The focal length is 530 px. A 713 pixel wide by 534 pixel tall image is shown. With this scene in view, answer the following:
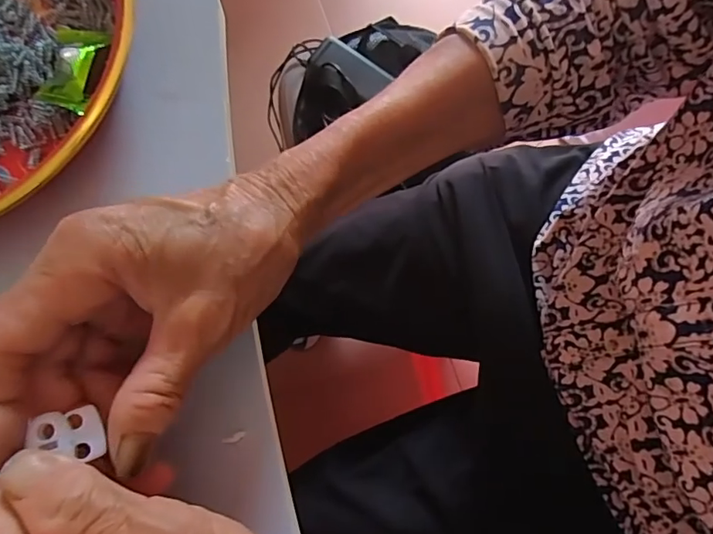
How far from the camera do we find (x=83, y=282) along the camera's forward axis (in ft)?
0.556

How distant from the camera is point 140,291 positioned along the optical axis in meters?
0.179

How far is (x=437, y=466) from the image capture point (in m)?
0.432

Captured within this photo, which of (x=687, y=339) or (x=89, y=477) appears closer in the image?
(x=89, y=477)

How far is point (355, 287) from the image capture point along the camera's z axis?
0.452 meters

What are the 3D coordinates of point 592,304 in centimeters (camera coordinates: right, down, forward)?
(14.6, 2.3, 32.6)

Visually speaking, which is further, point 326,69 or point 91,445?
point 326,69

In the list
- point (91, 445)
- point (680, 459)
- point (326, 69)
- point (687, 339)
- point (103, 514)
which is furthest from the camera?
point (326, 69)

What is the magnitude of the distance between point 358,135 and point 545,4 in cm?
12.1

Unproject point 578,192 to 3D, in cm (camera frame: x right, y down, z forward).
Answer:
(16.2, -5.4, 38.5)

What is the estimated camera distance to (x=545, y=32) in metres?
0.255

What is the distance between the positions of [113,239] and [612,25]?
9.98 inches

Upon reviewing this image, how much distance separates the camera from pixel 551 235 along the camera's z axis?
1.223 ft

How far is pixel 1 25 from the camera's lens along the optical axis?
0.264m

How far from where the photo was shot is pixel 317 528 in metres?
0.461

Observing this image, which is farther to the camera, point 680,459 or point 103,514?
point 680,459

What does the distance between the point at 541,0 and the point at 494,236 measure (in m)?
0.178

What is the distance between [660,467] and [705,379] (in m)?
0.077

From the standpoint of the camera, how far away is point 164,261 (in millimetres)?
178

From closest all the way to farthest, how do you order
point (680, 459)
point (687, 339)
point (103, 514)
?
point (103, 514) → point (687, 339) → point (680, 459)

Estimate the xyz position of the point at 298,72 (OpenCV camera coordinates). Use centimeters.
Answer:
(-8.1, -27.0, 73.0)

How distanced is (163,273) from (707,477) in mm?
264

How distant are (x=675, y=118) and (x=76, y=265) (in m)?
0.300
